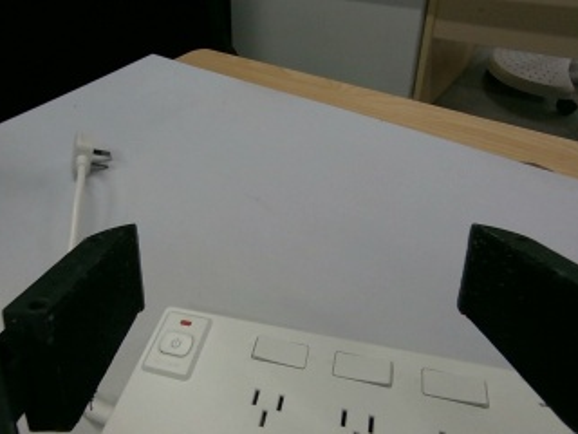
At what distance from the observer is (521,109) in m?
1.528

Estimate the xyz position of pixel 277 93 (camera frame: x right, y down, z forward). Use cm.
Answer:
(-1.5, -15.3, 48.6)

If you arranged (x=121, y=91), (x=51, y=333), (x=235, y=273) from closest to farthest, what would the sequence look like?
1. (x=51, y=333)
2. (x=235, y=273)
3. (x=121, y=91)

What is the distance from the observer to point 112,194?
35.9 centimetres

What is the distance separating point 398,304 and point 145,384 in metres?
0.161

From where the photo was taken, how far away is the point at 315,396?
0.193 m

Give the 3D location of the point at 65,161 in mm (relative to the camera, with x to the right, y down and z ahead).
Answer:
(-238, -59, 403)

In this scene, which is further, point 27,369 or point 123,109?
point 123,109

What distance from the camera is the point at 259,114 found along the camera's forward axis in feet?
1.474

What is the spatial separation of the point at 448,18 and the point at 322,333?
1.319 metres

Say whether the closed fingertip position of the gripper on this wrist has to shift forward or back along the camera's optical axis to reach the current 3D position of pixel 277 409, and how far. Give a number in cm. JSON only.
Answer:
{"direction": "forward", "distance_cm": 7.7}

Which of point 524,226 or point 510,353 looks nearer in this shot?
point 510,353

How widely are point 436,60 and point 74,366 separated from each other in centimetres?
161.0

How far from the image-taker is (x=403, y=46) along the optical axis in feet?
4.540

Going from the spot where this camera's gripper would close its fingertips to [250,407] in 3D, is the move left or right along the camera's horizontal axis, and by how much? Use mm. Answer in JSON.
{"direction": "left", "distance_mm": 21}

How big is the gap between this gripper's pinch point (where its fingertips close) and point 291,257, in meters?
0.181

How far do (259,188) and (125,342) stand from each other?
0.170m

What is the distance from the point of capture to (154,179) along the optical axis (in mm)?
371

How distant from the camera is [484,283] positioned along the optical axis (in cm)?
9.7

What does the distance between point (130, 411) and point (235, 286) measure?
10.6cm

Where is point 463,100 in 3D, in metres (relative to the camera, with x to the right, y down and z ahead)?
(0.689, -0.463, 1.599)

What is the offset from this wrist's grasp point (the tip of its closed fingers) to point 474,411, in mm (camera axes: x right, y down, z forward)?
(84, 82, 74)

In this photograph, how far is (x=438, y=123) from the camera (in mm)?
441

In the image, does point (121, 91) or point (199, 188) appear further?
point (121, 91)

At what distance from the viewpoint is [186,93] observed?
503 mm

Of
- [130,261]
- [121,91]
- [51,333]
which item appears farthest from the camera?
[121,91]

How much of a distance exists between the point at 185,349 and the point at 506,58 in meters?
1.847
